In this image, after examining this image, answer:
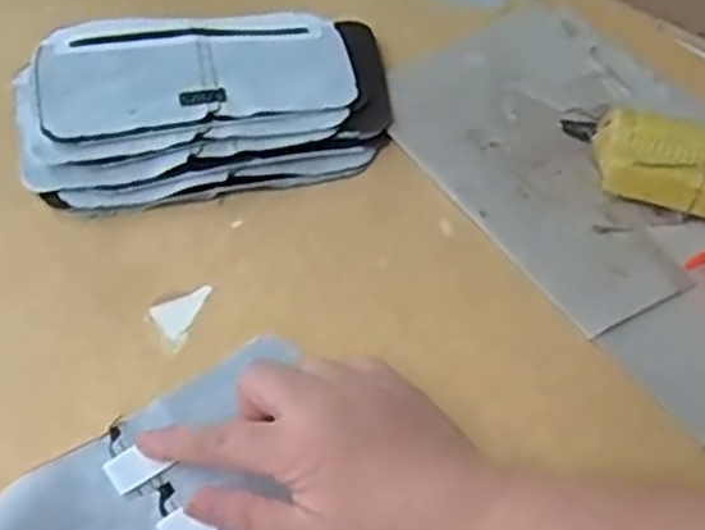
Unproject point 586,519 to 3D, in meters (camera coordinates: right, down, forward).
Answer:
(0.093, 0.101, 0.340)

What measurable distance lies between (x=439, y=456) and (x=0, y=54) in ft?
1.412

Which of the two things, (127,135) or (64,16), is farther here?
(64,16)

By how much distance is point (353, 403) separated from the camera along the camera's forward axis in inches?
14.82

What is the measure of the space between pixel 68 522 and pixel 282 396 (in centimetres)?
10.6

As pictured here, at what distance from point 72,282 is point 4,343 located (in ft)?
0.161

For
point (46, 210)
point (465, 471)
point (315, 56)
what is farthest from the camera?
point (315, 56)

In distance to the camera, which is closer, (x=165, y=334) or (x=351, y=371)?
(x=351, y=371)

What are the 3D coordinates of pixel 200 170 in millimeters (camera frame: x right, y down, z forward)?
(-90, -56, 504)

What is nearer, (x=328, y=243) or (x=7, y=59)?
(x=328, y=243)

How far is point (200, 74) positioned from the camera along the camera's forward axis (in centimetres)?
54.9

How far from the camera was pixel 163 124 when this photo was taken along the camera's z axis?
516 millimetres

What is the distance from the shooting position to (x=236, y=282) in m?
0.475

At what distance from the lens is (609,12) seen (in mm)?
620

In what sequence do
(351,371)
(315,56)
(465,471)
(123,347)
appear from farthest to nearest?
(315,56)
(123,347)
(351,371)
(465,471)

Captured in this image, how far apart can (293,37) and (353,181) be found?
0.415 ft

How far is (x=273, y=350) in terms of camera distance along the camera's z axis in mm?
445

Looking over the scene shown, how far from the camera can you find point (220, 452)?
37.1 centimetres

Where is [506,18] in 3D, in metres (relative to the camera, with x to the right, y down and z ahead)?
(0.109, -0.175, 0.607)

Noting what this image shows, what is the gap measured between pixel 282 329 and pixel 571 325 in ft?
0.504

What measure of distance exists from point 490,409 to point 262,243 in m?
0.162

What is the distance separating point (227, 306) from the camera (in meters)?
0.465

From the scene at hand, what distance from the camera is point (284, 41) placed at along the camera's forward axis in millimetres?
576
